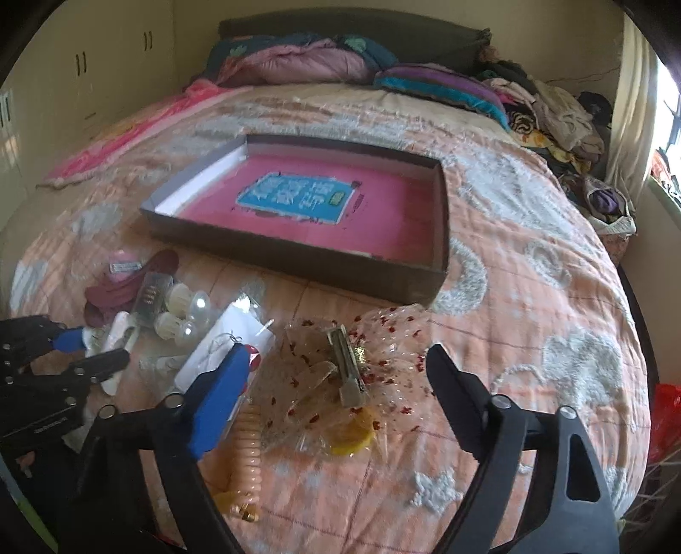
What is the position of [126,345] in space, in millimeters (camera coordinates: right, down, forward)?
(-171, 53, 153)

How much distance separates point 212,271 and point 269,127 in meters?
0.384

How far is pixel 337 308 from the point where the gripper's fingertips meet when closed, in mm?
64

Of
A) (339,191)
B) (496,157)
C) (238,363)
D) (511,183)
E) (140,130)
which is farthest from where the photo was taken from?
(140,130)

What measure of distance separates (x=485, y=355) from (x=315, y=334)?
5.03 inches

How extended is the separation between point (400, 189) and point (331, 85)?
101.8cm

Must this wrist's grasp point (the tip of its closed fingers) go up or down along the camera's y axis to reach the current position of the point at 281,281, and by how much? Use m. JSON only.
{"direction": "up", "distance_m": 0.035}

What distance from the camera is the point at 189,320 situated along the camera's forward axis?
0.518ft

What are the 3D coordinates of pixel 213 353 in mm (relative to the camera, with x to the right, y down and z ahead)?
(-73, 43, 135)

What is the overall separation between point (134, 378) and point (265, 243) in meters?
0.149

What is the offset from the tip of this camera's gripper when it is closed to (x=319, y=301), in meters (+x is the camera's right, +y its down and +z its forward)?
(-0.015, -0.020, 0.065)

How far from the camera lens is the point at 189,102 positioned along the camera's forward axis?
27.23 inches

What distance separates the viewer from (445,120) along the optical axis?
657 millimetres

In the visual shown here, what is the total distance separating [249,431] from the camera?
4.97 inches

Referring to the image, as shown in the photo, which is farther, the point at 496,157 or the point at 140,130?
the point at 140,130

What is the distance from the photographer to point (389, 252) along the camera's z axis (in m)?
0.226

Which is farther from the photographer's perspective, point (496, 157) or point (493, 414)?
point (496, 157)

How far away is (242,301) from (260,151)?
0.964 ft

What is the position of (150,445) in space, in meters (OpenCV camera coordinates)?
(-0.058, 0.051, 0.052)

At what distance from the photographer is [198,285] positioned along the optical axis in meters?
0.197

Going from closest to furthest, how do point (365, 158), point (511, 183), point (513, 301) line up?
point (513, 301), point (365, 158), point (511, 183)

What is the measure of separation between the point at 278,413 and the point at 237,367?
4.9cm

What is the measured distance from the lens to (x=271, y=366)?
0.145 m

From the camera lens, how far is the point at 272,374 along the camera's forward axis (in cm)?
14.1

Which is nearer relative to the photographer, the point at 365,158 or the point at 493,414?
the point at 493,414

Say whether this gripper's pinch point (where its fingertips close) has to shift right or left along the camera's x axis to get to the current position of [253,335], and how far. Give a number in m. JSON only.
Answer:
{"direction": "left", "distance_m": 0.055}

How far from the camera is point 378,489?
114 mm
